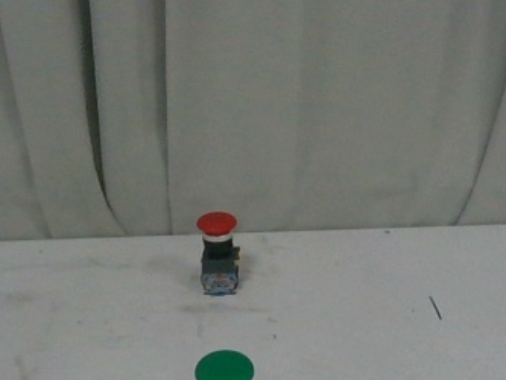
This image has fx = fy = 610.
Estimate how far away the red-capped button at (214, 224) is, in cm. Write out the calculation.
True span ≈ 3.7 cm
Edge pixels: (196, 224), (236, 224)
Apparent span = 236 − 196 = 40 px
Distance = focal length × true span ÷ apparent span = 610 × 3.7 ÷ 40 = 56.4 cm
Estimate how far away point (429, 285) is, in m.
0.61
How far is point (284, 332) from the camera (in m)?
0.55
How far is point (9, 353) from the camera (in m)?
0.53
